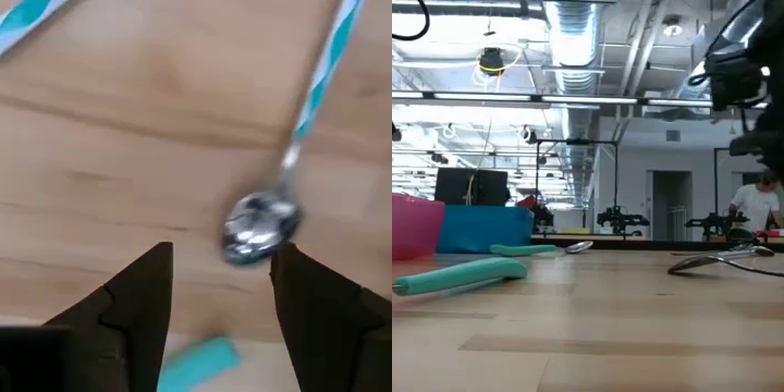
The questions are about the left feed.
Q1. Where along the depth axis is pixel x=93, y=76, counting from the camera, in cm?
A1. around 15.2 centimetres

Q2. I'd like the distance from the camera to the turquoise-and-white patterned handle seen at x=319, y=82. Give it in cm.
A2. around 16.5 centimetres

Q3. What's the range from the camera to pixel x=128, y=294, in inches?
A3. around 2.8 inches

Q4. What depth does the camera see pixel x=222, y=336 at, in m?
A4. around 0.209 metres

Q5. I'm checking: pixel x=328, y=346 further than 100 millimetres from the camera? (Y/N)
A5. N

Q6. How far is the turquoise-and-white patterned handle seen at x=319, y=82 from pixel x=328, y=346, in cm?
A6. around 13.0 centimetres

